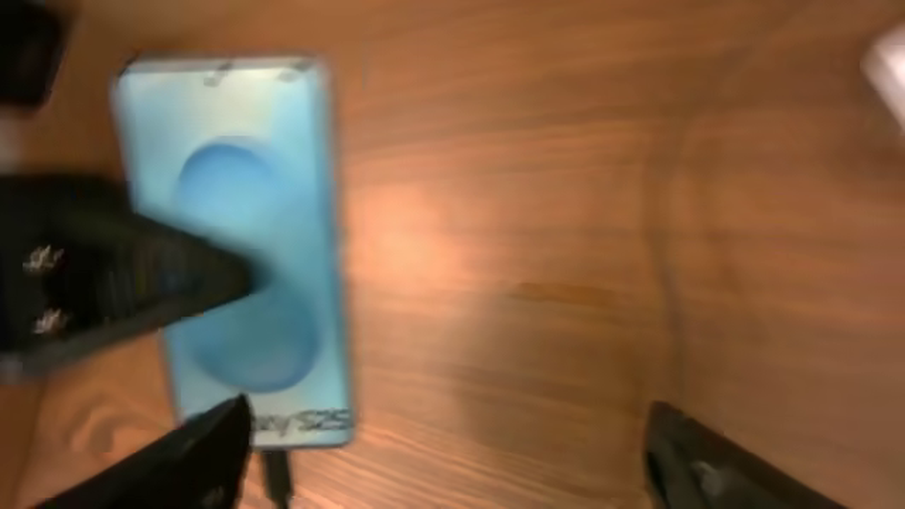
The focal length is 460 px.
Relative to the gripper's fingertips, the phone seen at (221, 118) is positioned 0.075 metres to the left, 0.049 metres up and 0.083 metres forward.
